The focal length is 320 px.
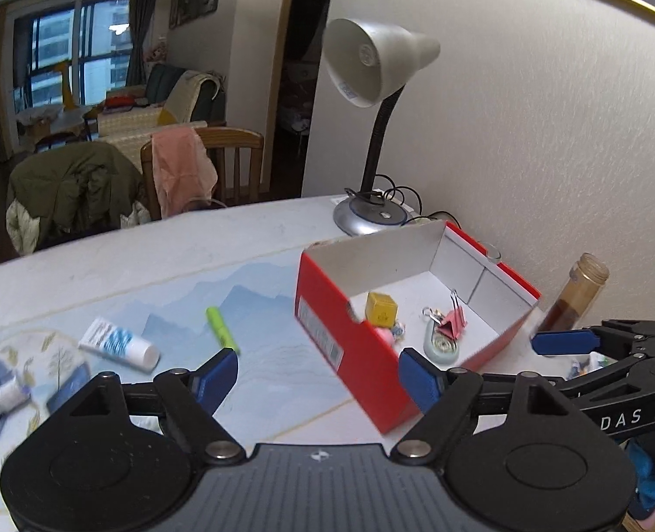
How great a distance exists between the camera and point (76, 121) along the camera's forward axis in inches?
96.30

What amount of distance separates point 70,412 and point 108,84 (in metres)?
5.138

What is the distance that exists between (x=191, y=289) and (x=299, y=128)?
3242 millimetres

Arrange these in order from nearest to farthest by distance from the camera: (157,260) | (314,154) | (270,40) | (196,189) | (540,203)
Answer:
1. (157,260)
2. (540,203)
3. (196,189)
4. (314,154)
5. (270,40)

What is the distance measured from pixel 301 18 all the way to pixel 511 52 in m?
4.299

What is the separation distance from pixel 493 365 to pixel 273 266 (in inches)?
15.19

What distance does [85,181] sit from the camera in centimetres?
93.9

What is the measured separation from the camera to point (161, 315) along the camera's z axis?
412mm

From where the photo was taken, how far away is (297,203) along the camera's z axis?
28.70 inches

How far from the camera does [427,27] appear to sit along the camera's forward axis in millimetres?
654

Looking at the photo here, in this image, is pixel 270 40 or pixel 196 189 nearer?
pixel 196 189

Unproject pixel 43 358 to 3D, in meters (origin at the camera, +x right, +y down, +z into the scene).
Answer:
(-0.384, 0.122, 0.302)

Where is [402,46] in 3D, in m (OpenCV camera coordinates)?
(0.104, -0.298, 0.362)

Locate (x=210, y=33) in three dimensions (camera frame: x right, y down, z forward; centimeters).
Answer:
(-84.9, -174.2, 185.8)

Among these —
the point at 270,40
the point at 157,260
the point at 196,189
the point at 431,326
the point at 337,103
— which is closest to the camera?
the point at 431,326

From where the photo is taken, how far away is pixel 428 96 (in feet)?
2.415

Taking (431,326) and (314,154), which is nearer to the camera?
(431,326)

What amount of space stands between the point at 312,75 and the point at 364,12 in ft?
13.734

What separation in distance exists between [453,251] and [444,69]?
0.491 m

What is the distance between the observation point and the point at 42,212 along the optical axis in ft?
2.853

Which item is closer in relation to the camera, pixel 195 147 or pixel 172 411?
pixel 172 411

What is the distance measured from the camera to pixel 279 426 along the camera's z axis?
1.050 feet

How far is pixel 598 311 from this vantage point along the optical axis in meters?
0.492
